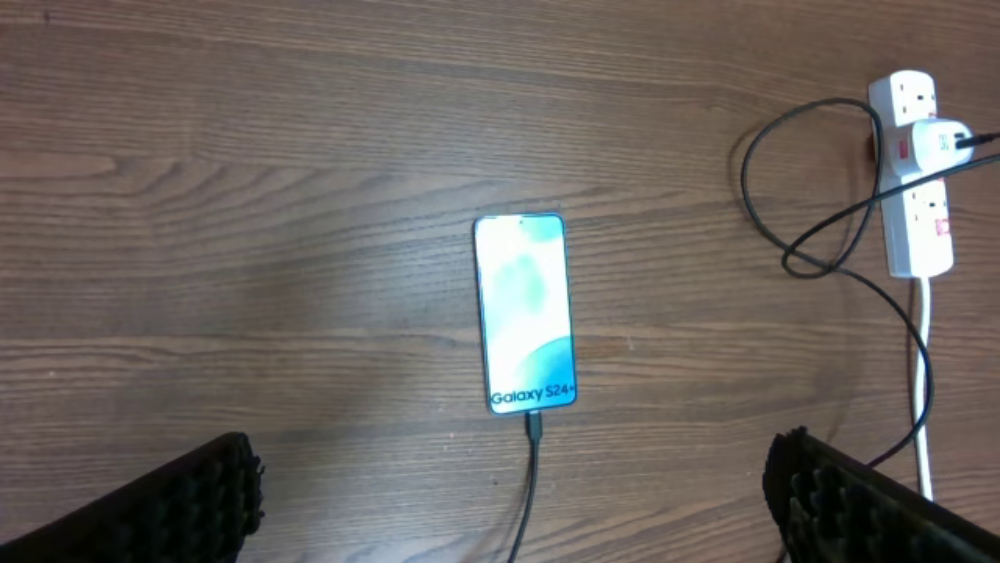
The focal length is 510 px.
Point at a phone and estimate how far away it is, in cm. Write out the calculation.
Pixel: (528, 358)
Edge pixels: (518, 214), (532, 409)
Span in pixels = sqrt((532 - 518)**2 + (409 - 214)**2) = 196 px
True span ~ 15.7 cm
Depth = focal length * true span / span in pixels = 510 * 15.7 / 196 = 40.9 cm
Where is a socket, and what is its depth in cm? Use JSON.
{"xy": [900, 94], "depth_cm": 50.1}
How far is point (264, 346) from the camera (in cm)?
36.6
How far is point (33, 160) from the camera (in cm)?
33.1
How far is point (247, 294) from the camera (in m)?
0.364
